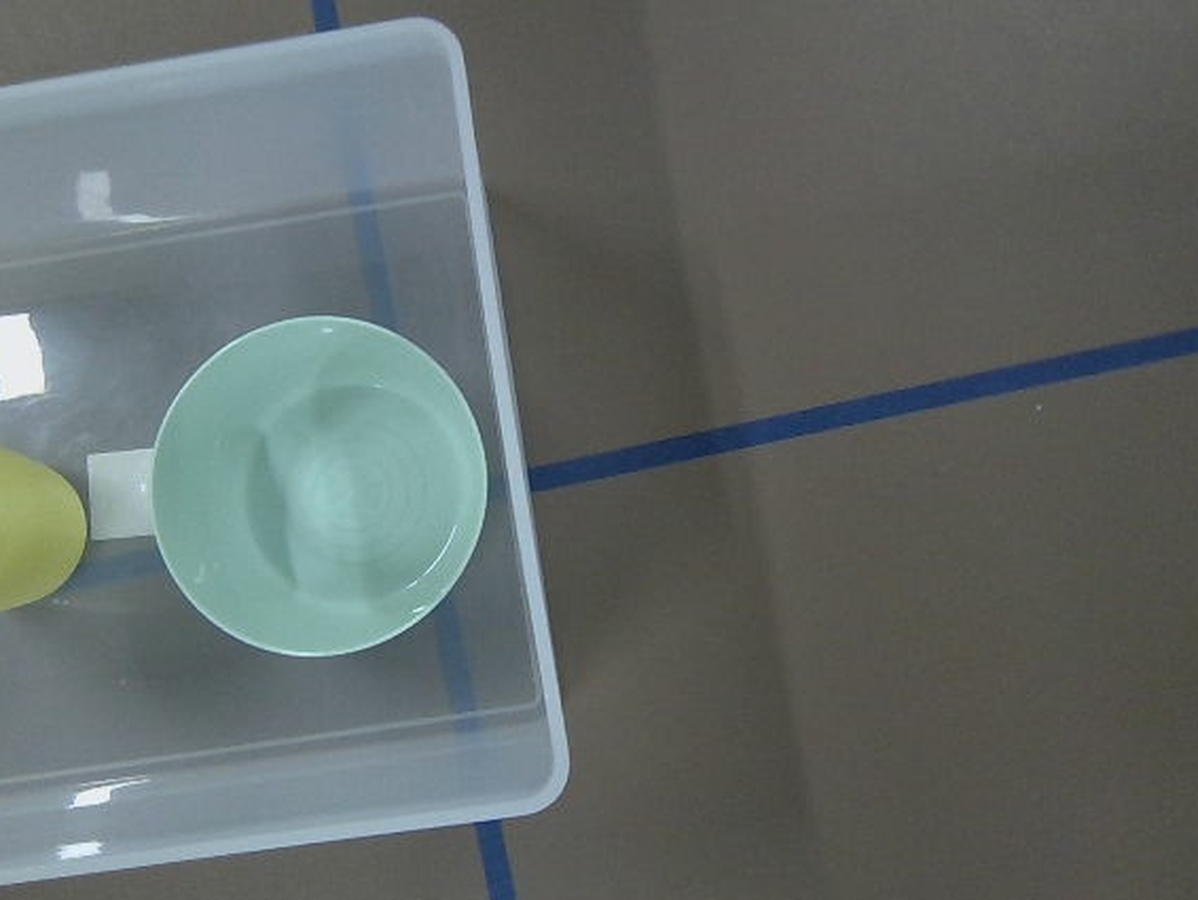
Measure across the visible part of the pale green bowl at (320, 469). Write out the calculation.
Physical size: about 11.9 cm
Edges: (319, 318), (319, 655)
Size in the image = 655 - 318 = 337 px
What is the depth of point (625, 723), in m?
0.377
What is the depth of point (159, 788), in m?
0.376
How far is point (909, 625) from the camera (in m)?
0.376
